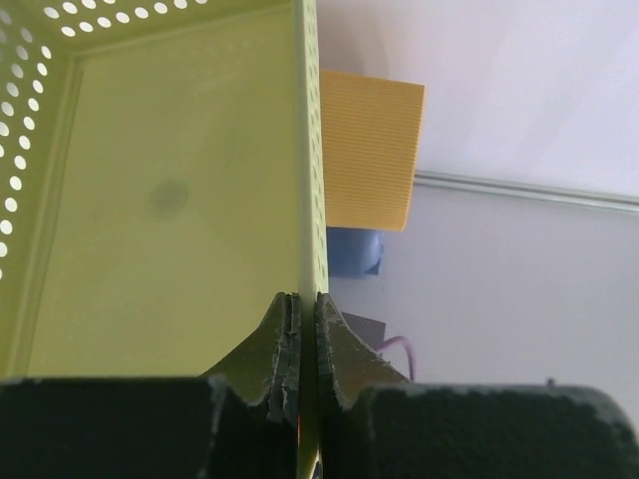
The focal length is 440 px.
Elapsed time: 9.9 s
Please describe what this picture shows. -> A dark two-fingered gripper holds the rim of a yellow-green basket with perforated sides, with an orange block-like object and a blue object beside it against a pale surface.
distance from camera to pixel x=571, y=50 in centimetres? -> Estimated at 63 centimeters.
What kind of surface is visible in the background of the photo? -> The background shows a plain, pale grey-white surface with a narrow strip running across it.
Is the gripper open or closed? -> Nearly closed, on a thin rim.
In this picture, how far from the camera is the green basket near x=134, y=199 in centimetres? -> It's about 26 centimeters away.
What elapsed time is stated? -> 9.9 s
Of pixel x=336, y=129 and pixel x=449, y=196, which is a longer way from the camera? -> Pixel x=449, y=196, I'd say.
